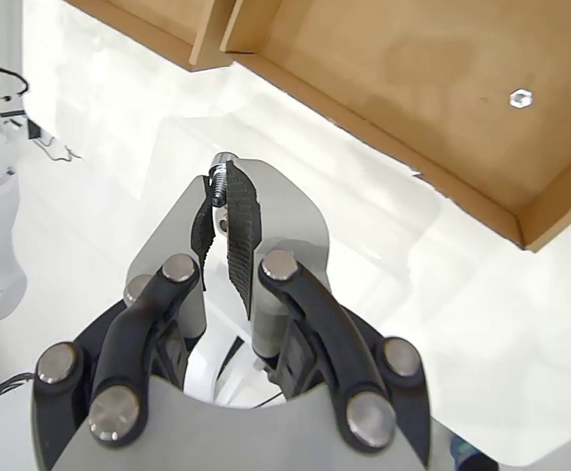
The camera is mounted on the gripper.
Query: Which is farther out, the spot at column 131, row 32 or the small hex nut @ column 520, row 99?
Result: The spot at column 131, row 32 is deeper.
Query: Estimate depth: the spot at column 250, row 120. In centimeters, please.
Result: Close to 40.3 centimeters.
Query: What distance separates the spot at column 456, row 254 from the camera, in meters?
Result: It's roughly 0.366 meters from the lens.
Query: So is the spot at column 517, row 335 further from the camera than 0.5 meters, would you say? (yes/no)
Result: no
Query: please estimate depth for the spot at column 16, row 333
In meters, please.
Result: Maybe 3.475 meters.
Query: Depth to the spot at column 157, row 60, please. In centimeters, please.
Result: The camera is 42.5 centimeters from the spot at column 157, row 60.
